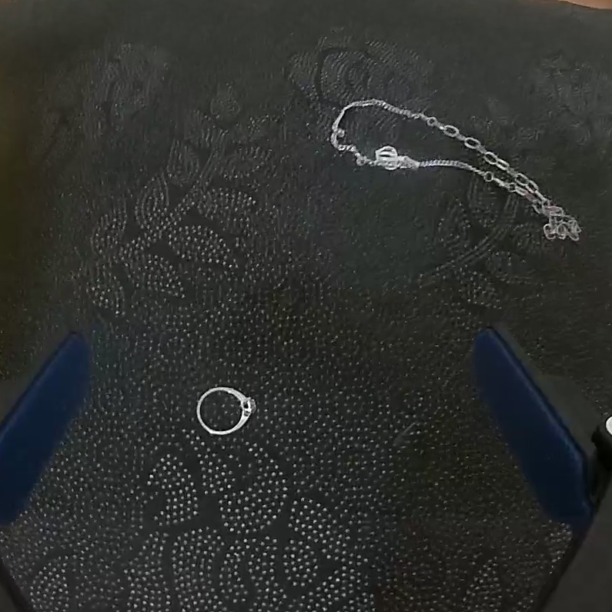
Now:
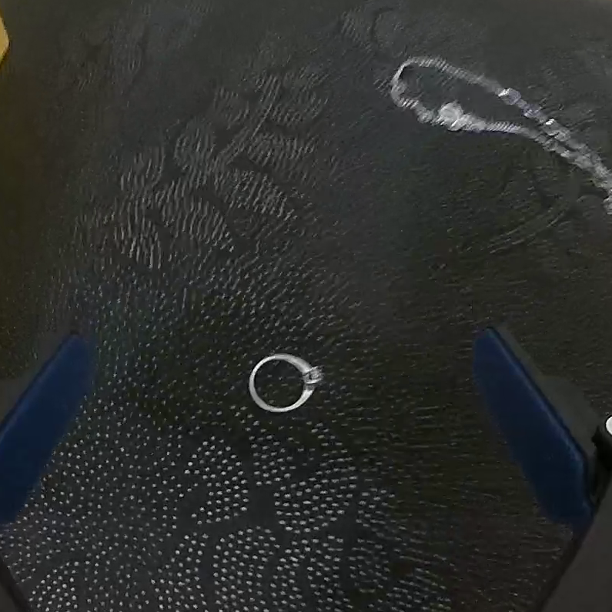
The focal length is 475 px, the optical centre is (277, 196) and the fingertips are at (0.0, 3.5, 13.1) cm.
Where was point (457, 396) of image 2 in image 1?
[379, 421]
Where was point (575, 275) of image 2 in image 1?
[507, 304]
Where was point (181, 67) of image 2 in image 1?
[142, 126]
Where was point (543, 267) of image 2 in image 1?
[473, 299]
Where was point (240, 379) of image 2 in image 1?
[189, 408]
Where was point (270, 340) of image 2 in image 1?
[214, 375]
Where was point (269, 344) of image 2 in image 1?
[213, 378]
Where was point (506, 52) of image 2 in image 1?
[451, 84]
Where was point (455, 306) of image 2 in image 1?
[384, 338]
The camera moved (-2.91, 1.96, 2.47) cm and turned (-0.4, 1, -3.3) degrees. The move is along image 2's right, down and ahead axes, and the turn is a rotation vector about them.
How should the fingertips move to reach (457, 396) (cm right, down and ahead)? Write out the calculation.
Match in image 1: (379, 421)
Lens distortion: too large to triangulate
Depth ≈ 14.1 cm
Right of the camera ≈ 6.1 cm
Down from the camera ≈ 6.7 cm
From the fingertips = (right, down, depth) - fingertips = (6.1, 6.7, 14.1) - (0.0, 3.5, 13.1) = (6.1, 3.2, 1.0) cm
Between the fingers? no
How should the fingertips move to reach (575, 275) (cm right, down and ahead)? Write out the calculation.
Match in image 1: (507, 304)
Lens distortion: too large to triangulate
Depth ≈ 16.9 cm
Right of the camera ≈ 12.5 cm
Down from the camera ≈ 3.3 cm
From the fingertips = (right, down, depth) - fingertips = (12.5, 3.3, 16.9) - (0.0, 3.5, 13.1) = (12.5, -0.2, 3.8) cm
Between the fingers? no
